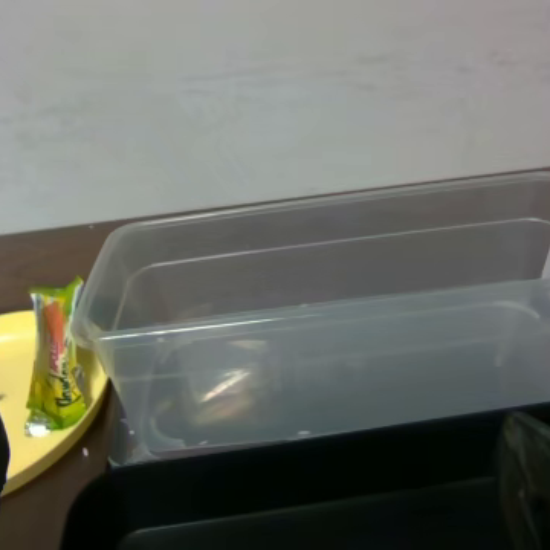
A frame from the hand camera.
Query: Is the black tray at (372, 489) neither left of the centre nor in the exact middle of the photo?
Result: yes
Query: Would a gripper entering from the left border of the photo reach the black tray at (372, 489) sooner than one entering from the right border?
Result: no
